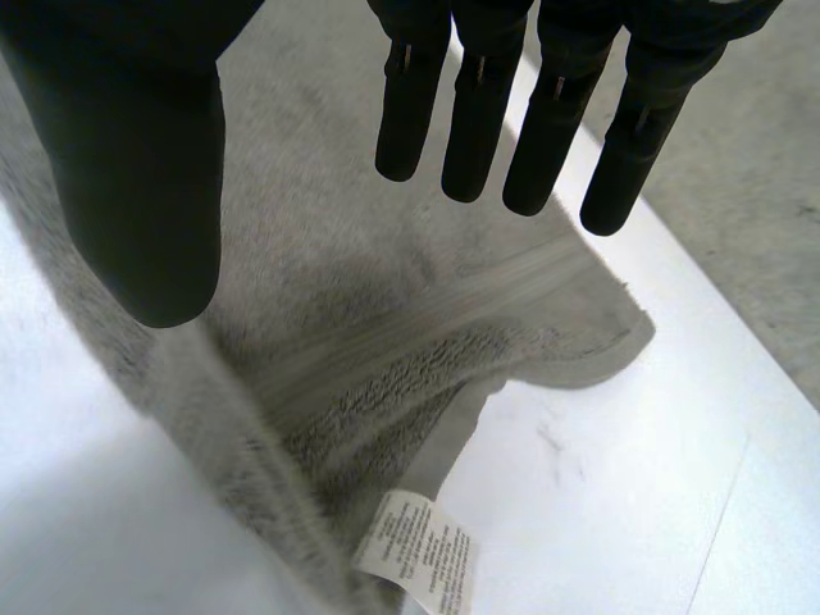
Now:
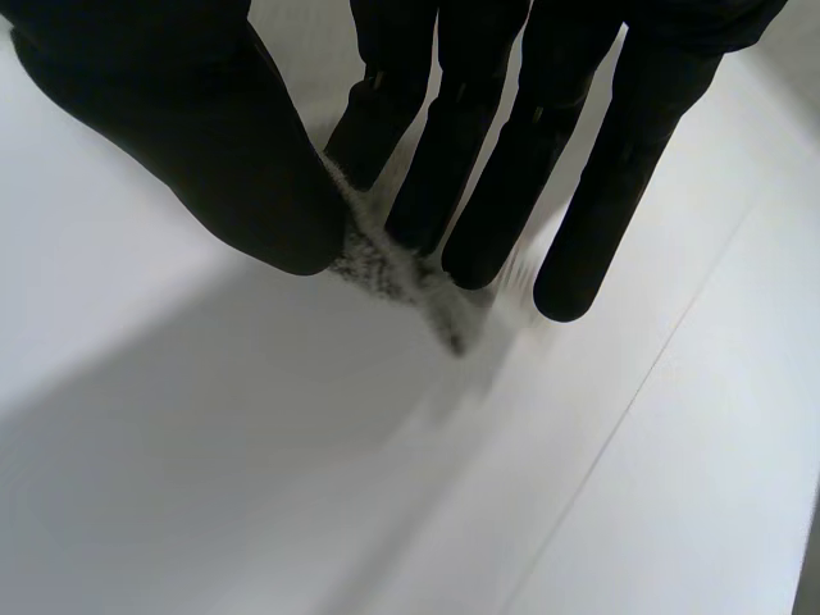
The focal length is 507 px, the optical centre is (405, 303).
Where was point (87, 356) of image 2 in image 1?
out of view
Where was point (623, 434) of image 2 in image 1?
out of view
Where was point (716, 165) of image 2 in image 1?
[710, 412]
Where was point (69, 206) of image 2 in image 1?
out of view
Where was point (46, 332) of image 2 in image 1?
out of view
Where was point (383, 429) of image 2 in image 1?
out of view
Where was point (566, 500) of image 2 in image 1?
out of view
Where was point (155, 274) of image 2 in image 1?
out of view
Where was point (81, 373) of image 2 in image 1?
out of view
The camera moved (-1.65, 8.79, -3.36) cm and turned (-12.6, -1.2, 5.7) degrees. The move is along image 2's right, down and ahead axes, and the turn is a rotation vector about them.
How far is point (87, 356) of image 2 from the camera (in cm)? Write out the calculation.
Same point in image 1: out of view, so can't triangulate
Estimated depth ≈ 15.5 cm
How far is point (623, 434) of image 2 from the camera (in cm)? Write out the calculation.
Same point in image 1: out of view, so can't triangulate
Estimated depth ≈ 23.7 cm
